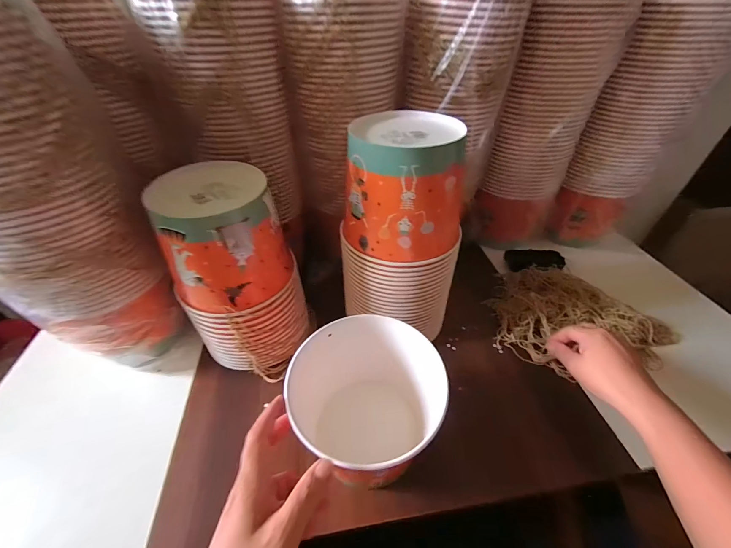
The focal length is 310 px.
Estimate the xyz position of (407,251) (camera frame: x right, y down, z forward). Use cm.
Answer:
(5.0, -2.6, 36.8)

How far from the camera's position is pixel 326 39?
0.384 meters

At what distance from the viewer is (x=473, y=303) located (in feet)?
1.885

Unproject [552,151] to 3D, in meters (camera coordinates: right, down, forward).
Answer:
(0.316, -0.208, 0.521)

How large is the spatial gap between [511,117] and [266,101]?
38.9 cm

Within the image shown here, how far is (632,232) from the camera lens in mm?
980

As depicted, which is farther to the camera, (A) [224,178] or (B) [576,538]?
(B) [576,538]

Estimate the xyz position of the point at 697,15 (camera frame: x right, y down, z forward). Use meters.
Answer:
(0.446, -0.348, 0.415)

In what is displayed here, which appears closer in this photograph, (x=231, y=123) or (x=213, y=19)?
(x=213, y=19)

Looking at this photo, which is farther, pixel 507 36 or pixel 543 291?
pixel 543 291

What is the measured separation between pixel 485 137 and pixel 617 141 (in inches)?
9.57

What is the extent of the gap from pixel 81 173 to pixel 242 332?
0.245 meters

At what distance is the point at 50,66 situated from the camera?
285 millimetres

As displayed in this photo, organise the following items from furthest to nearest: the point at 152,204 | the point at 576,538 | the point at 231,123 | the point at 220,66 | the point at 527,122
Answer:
the point at 576,538 → the point at 527,122 → the point at 231,123 → the point at 220,66 → the point at 152,204

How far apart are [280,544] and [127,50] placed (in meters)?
0.574

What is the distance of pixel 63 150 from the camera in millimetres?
317

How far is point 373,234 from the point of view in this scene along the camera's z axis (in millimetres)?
362

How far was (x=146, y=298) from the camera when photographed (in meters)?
0.428

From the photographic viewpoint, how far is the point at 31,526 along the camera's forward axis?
0.511 meters

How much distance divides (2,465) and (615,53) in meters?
1.083

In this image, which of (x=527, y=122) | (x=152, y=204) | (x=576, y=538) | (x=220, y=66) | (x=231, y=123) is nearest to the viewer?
(x=152, y=204)

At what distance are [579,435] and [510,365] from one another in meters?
0.115

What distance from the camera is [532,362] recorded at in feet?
1.531
